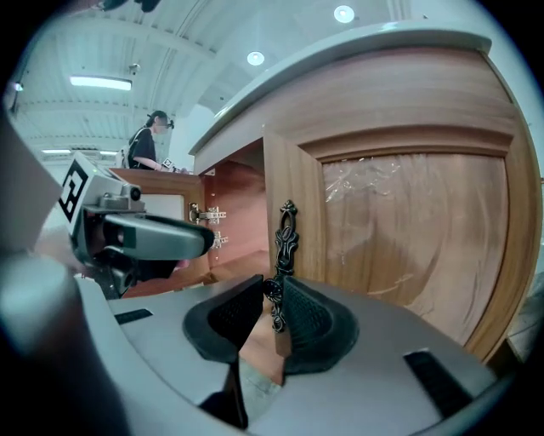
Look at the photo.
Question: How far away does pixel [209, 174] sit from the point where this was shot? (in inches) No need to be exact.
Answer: 13 inches

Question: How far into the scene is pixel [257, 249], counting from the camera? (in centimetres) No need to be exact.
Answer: 49 centimetres

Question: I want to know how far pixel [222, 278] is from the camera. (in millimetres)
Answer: 295 millimetres

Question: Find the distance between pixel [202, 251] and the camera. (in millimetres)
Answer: 110 millimetres

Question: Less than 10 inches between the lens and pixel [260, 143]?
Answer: Yes

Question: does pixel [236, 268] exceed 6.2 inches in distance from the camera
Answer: Yes

